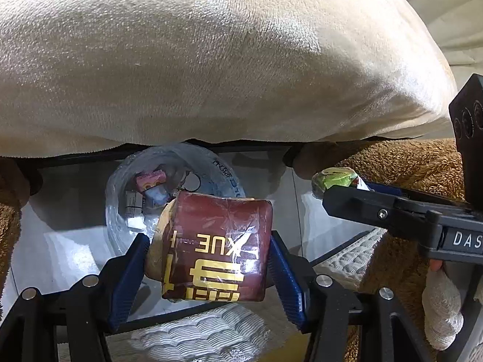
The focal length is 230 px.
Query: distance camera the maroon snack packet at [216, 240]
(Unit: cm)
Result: ~10 centimeters
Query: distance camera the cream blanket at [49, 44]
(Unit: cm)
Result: ~6 centimeters
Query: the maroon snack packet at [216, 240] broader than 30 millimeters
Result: Yes
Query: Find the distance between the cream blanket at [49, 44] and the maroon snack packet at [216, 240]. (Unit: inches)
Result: ~5 inches
